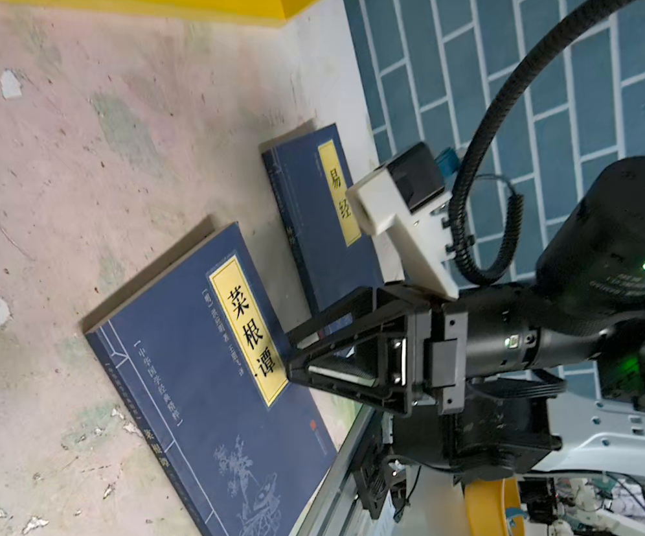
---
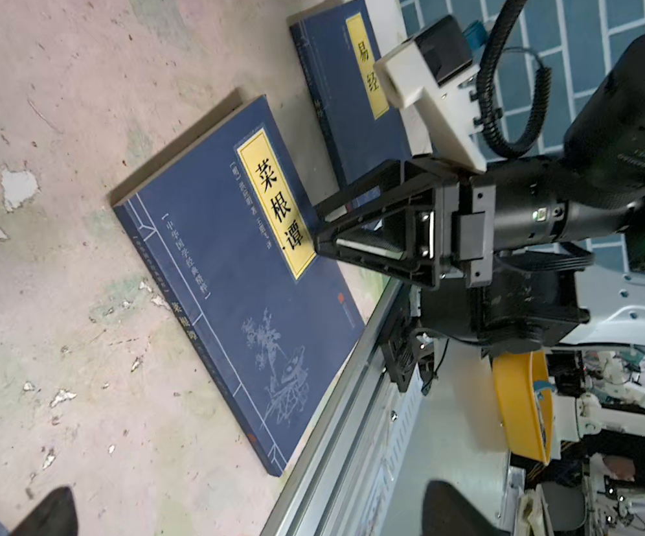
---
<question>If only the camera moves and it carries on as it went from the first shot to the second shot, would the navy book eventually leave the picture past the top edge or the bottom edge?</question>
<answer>the top edge</answer>
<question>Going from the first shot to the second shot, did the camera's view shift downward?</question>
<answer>yes</answer>
